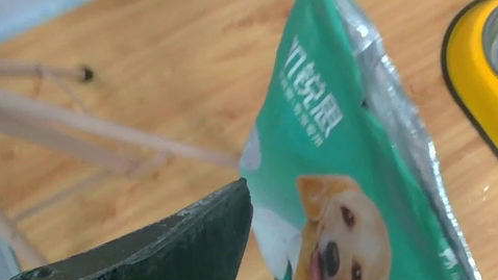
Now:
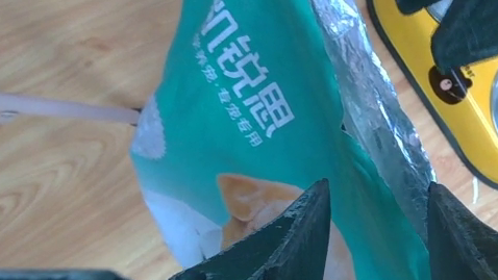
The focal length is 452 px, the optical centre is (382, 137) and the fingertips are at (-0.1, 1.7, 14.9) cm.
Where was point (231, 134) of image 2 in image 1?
[302, 139]
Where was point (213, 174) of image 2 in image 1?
[293, 178]
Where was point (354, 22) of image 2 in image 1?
[372, 39]
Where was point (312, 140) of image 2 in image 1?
[354, 133]
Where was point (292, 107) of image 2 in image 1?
[341, 110]
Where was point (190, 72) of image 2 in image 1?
[277, 96]
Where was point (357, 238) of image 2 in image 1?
[395, 221]
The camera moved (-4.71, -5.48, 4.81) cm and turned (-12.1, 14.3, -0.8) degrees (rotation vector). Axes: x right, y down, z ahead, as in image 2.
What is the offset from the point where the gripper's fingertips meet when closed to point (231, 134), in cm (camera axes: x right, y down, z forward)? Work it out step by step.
In image 1: (302, 139)
Lens distortion: small
With the camera's turn undone = (302, 139) rotated by (12.1, -14.3, 0.8) degrees = (174, 36)
Shift in y = 36 − 134 = -98 px
Pixels from centre = 36 − 137 = -101 px
Depth = (focal length × move down − pixels from centre × move ahead) / shift = (452 × (-5.48) − (-101) × 4.81) / (-98) = (-2476.96 − (-485.81)) / (-98) = -1991.15 / (-98) = 20.3 cm
Right of the camera = (x − centre x) × depth / focal length = (231 − 382) × 20.3 / 452 = -6.8 cm
Down from the camera = (y − centre y) × depth / focal length = (134 − 137) × 20.3 / 452 = -0.1 cm
From the fingertips = (right, down, depth) − fingertips = (-6.8, -0.1, 20.3) − (-0.1, 1.7, 14.9) = (-6.7, -1.8, 5.4) cm
Would the fingertips close on that exact spot? no
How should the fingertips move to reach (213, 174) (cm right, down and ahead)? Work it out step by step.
In image 1: (293, 178)
Lens distortion: small
With the camera's turn undone = (293, 178) rotated by (12.1, -14.3, 0.8) degrees = (166, 79)
Shift in y = 79 − 174 = -95 px
Pixels from centre = 79 − 137 = -58 px
Depth = (focal length × move down − pixels from centre × move ahead) / shift = (452 × (-5.48) − (-58) × 4.81) / (-95) = (-2476.96 − (-278.98)) / (-95) = -2197.98 / (-95) = 23.1 cm
Right of the camera = (x − centre x) × depth / focal length = (213 − 382) × 23.1 / 452 = -8.6 cm
Down from the camera = (y − centre y) × depth / focal length = (174 − 137) × 23.1 / 452 = 1.9 cm
From the fingertips = (right, down, depth) − fingertips = (-8.6, 1.9, 23.1) − (-0.1, 1.7, 14.9) = (-8.5, 0.2, 8.2) cm
Would the fingertips close on that exact spot? no
